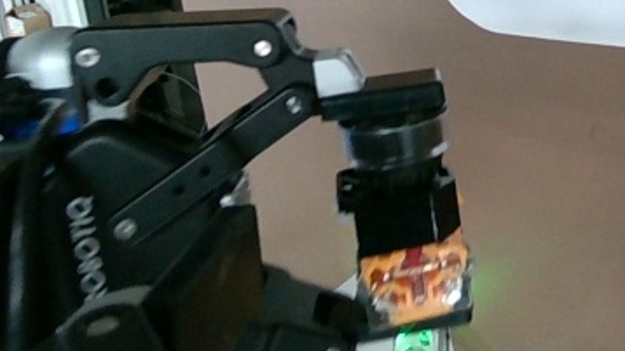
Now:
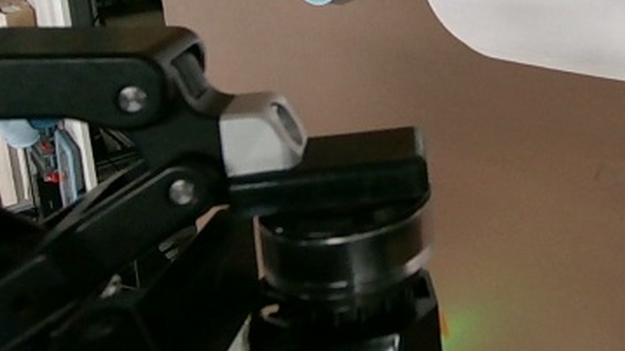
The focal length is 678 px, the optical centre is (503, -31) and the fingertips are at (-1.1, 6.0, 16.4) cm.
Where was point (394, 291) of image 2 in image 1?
[426, 165]
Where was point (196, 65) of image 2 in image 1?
[292, 30]
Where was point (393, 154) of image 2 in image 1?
[422, 80]
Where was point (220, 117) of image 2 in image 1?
[314, 60]
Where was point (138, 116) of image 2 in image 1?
[266, 59]
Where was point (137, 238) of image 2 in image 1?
[269, 134]
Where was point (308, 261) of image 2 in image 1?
[372, 144]
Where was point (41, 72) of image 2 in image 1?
[211, 33]
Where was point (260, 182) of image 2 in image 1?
[340, 100]
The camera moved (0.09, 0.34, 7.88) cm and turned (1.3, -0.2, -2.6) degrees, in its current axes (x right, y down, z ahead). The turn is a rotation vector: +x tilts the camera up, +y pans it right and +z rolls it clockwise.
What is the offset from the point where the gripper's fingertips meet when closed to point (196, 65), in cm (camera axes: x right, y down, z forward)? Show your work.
Same point in image 1: (292, 30)
Lens distortion: small
With the camera's turn undone = (292, 30) rotated by (-1.3, 0.2, 2.6) degrees = (291, 36)
Disparity in x = 291 − 196 = 95 px
Pixels from centre = 291 − 503 = -212 px
Depth = (focal length × move right − pixels from centre × move ahead) / disparity = (678 × 0.09 − (-212) × 7.88) / 95 = (61.02 − (-1670.56)) / 95 = 1731.58 / 95 = 18.2 cm
Right of the camera = (x − centre x) × depth / focal length = (196 − 503) × 18.2 / 678 = -8.2 cm
Down from the camera = (y − centre y) × depth / focal length = (65 − (-31)) × 18.2 / 678 = 2.6 cm
Offset = (right, down, depth) − fingertips = (-8.2, 2.6, 18.2) − (-1.1, 6.0, 16.4) = (-7.1, -3.4, 1.8) cm
Between the fingers? no
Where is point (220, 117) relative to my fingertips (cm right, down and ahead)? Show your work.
Same point in image 1: (314, 60)
Lens distortion: small
With the camera's turn undone = (314, 60) rotated by (-1.3, 0.2, 2.6) degrees = (312, 67)
Disparity in x = 312 − 220 = 92 px
Pixels from centre = 312 − 503 = -191 px
Depth = (focal length × move right − pixels from centre × move ahead) / disparity = (678 × 0.09 − (-191) × 7.88) / 92 = (61.02 − (-1505.08)) / 92 = 1566.1 / 92 = 17.0 cm
Right of the camera = (x − centre x) × depth / focal length = (220 − 503) × 17.0 / 678 = -7.1 cm
Down from the camera = (y − centre y) × depth / focal length = (117 − (-31)) × 17.0 / 678 = 3.7 cm
Offset = (right, down, depth) − fingertips = (-7.1, 3.7, 17.0) − (-1.1, 6.0, 16.4) = (-6.0, -2.3, 0.6) cm
Between the fingers? no
